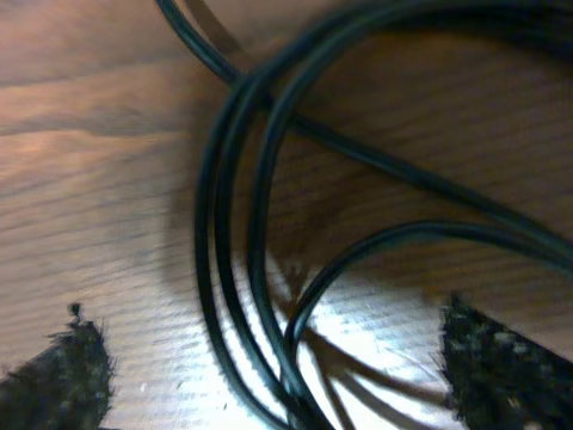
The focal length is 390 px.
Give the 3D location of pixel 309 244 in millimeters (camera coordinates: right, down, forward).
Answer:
(7, 9, 116)

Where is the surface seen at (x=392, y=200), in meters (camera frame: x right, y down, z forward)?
(0.030, -0.004, 0.111)

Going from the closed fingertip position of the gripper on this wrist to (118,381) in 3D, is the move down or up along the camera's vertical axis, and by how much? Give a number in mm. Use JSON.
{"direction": "down", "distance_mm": 23}

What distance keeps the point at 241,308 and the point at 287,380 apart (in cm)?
2.5

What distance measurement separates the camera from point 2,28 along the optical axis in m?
0.117

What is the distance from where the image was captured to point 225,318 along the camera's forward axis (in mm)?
122

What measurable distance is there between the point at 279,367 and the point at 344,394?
0.079 ft

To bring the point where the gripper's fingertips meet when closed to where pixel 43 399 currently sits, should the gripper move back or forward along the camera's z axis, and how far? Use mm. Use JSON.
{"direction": "back", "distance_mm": 28}

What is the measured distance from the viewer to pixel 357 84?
0.356ft

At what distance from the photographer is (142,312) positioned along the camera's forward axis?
4.94 inches

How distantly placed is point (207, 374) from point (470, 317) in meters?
0.083

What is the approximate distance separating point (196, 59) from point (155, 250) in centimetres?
6.0

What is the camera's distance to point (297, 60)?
0.107 m

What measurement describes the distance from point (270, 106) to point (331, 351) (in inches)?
2.98

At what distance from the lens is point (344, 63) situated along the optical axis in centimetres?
10.8

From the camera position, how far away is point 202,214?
4.54 inches

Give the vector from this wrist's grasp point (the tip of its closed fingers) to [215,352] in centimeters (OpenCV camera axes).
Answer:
(-1.7, 1.0, 2.8)

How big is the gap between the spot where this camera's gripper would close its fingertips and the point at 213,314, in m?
0.031

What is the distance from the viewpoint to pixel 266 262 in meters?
0.118

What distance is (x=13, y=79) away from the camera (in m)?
0.119

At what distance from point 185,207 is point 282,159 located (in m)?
0.034

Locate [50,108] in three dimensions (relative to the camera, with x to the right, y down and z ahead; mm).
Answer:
(-76, -34, 119)
